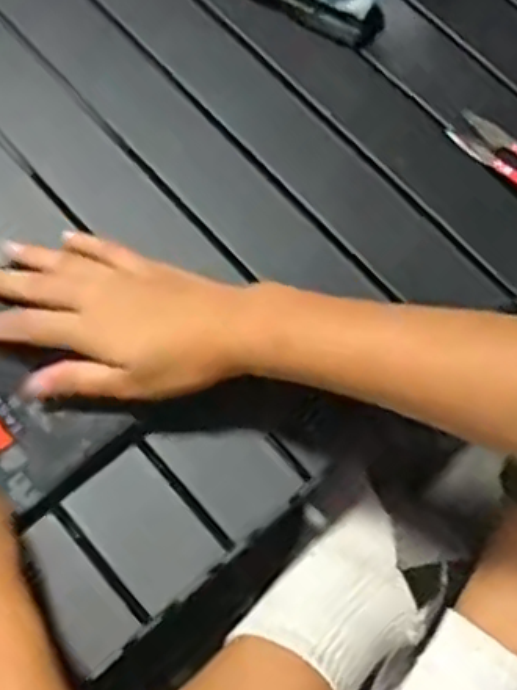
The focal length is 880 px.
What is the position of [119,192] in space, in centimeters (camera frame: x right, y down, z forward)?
(-8.9, -9.8, 56.0)

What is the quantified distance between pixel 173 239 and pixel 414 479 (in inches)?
8.55

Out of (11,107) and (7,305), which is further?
(11,107)

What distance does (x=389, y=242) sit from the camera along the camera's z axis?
22.11 inches

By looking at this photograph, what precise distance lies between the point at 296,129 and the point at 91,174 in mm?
140

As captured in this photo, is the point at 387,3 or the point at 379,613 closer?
the point at 379,613

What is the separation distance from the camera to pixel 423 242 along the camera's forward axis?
22.11 inches

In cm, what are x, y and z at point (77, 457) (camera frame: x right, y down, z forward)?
(-10.1, 6.2, 48.8)

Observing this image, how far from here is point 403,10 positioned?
2.047 ft

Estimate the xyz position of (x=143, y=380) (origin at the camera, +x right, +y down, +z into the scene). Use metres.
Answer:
(-0.061, 0.018, 0.463)

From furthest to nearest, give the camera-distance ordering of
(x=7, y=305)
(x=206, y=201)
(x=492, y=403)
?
(x=206, y=201)
(x=7, y=305)
(x=492, y=403)

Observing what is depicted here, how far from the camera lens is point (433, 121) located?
60.1 centimetres

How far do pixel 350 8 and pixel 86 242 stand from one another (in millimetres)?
255

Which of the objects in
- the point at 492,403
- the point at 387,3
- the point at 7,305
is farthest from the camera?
the point at 387,3

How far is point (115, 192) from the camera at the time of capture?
55.9cm

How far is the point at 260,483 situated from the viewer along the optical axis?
49.9 centimetres

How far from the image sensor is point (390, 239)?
562 mm

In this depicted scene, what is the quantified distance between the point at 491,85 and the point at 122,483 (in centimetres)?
36.7

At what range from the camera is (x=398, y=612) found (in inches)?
20.30

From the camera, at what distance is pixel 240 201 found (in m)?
0.562

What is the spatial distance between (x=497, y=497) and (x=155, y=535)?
21.7cm

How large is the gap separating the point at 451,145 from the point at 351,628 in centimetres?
31.5
